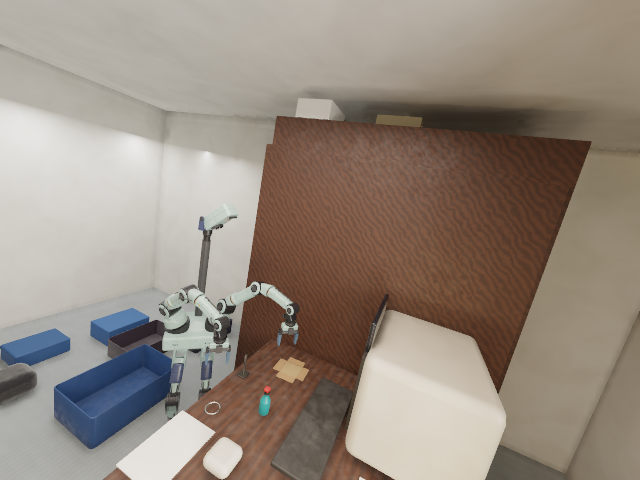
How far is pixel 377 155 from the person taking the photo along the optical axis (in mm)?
1576

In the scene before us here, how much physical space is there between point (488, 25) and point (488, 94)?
0.584 m

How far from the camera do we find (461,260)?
145.5 centimetres

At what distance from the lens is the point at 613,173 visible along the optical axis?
73.31 inches

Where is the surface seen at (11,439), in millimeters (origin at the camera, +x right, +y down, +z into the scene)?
(-2020, 1306, 1641)

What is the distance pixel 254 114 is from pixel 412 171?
2082 mm

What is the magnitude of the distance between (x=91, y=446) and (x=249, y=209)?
237.6 centimetres

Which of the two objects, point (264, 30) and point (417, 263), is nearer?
point (264, 30)

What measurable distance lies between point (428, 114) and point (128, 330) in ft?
11.323

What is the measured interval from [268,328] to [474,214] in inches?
65.61

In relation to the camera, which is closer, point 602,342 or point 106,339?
point 602,342

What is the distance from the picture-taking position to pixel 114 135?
119.08 inches

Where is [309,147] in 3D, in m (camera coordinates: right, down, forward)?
(-0.073, -0.643, 1.743)

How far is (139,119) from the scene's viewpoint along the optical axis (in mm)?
3228

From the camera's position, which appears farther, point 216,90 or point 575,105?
point 216,90

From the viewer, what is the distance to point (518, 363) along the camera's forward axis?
2.208 metres

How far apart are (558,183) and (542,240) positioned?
0.292 m

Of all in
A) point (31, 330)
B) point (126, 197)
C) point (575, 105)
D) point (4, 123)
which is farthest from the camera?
point (126, 197)

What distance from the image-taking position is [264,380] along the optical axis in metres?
1.568

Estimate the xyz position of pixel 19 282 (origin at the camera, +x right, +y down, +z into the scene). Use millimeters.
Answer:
(-3101, 439, 2587)

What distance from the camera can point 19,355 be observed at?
6.933 feet

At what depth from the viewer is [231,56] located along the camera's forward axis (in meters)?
1.549

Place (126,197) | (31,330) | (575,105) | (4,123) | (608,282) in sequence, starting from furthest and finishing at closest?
(126,197)
(31,330)
(4,123)
(608,282)
(575,105)
